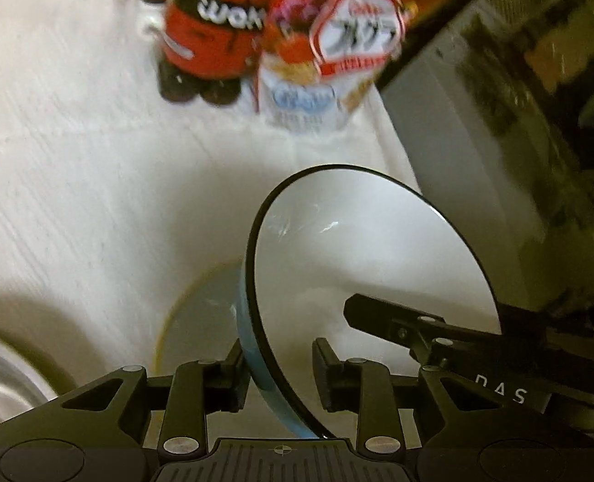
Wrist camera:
the point at 500,415 depth estimate ... 6.2 centimeters
the point at 359,307 camera range ... 16.9 centimeters
distance from camera to the point at 307,73 ... 28.1 centimeters
